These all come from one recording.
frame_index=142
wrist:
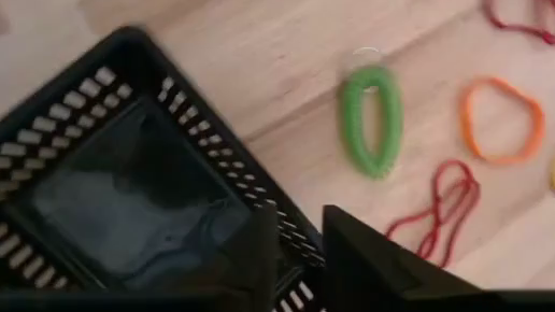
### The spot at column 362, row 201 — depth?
~205mm

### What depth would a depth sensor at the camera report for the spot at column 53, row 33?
~155mm

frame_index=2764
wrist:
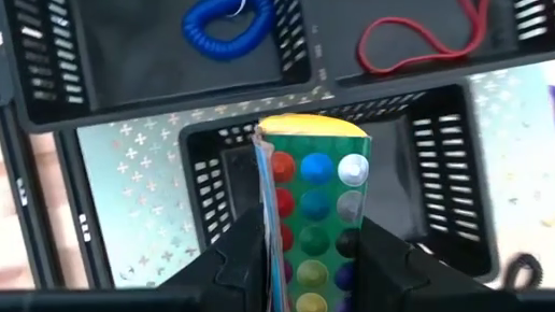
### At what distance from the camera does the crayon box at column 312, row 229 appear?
~78mm

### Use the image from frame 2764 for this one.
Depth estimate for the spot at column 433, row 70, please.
~234mm

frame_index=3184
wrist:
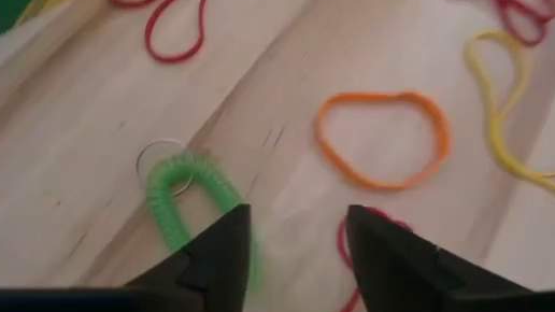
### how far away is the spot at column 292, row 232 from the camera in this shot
~148mm

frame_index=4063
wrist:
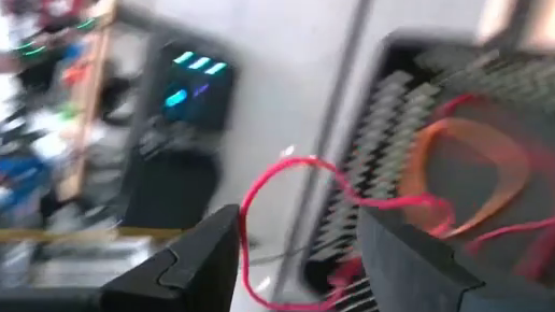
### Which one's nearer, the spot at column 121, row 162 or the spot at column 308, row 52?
the spot at column 308, row 52

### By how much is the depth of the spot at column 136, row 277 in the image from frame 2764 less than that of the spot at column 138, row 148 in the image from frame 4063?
1878mm

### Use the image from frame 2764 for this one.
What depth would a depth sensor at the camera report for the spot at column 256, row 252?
~75mm

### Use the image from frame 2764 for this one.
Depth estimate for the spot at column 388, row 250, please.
~73mm

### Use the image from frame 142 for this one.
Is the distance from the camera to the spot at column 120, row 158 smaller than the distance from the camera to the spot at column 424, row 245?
yes

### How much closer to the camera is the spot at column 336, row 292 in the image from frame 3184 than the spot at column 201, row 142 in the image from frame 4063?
2347mm

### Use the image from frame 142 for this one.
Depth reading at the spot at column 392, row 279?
~62mm

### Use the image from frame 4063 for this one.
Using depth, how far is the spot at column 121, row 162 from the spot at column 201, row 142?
~549mm

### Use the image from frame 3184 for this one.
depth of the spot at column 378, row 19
~191mm

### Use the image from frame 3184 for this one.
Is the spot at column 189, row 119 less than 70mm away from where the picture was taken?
no

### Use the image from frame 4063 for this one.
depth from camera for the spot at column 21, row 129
~2385mm

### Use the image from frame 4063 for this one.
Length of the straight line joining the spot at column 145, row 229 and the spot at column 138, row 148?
~510mm

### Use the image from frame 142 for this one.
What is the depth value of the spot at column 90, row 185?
~163mm

